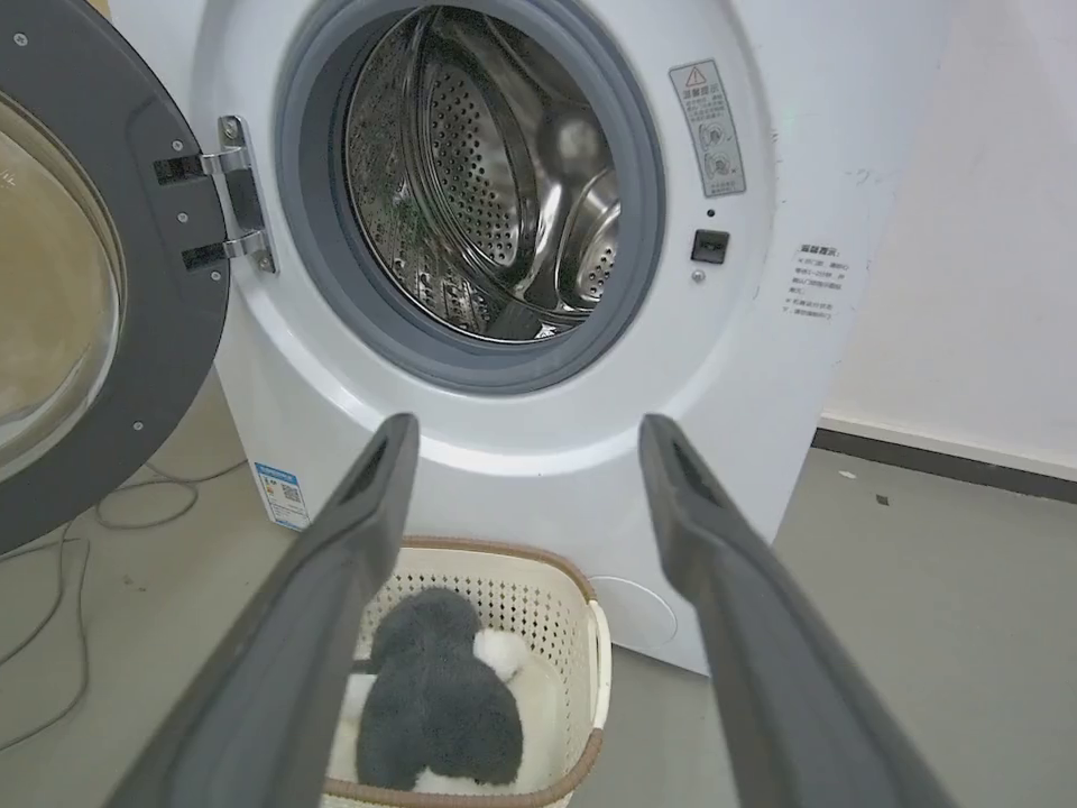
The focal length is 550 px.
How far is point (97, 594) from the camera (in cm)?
70.5
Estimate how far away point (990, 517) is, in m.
0.811
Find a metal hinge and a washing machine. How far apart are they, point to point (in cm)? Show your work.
Metal hinge: pixel (229, 164), depth ≈ 47.5 cm
Washing machine: pixel (498, 217), depth ≈ 83.0 cm
Difference across the image ≈ 23.4 cm
Depth difference = 83.0 - 47.5 = 35.5 cm
Total distance = √(difference across the image² + depth difference²) = √(23.4² + 35.5²) = 42.5 cm
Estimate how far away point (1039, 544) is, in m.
0.767
